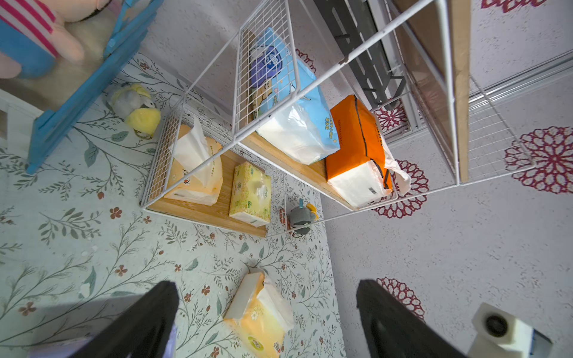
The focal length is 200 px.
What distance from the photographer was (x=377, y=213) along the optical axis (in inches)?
30.26

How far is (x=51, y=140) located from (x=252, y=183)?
0.318m

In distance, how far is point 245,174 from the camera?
1.554 feet

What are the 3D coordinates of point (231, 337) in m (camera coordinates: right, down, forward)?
(-0.077, 0.284, 0.379)

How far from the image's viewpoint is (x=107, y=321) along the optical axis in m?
0.260

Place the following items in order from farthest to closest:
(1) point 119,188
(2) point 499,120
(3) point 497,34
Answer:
(2) point 499,120 → (3) point 497,34 → (1) point 119,188

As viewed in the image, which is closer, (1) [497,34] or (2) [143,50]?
(2) [143,50]

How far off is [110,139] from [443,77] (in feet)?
1.442

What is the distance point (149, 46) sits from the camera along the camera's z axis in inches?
18.21

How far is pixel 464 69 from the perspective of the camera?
0.144 metres

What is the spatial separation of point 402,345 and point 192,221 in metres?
0.383

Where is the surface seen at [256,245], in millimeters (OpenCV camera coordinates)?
(-41, 163, 508)

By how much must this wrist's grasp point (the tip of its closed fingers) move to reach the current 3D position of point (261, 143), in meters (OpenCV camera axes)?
(-0.012, -0.084, 0.120)

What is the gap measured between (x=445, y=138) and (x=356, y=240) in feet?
2.044

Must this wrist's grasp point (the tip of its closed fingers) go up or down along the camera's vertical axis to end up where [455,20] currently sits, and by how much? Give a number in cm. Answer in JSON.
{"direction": "up", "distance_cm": 13.7}

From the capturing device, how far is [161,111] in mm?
423

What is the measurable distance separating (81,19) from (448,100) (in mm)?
400

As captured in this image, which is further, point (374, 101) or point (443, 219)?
point (443, 219)

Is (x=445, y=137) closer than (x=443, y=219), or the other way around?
(x=445, y=137)

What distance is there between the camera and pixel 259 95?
196 mm

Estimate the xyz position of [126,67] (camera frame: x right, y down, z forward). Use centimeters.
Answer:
(-28.7, -20.4, 39.6)

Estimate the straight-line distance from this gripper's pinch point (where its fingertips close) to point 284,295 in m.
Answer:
0.496

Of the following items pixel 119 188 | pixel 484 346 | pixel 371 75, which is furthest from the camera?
pixel 371 75

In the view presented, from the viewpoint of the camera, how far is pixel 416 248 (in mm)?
658

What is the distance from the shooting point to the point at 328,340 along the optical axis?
1.995 feet

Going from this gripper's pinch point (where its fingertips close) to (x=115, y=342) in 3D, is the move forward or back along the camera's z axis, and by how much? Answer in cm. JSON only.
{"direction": "back", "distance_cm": 3.9}

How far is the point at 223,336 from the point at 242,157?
369 mm
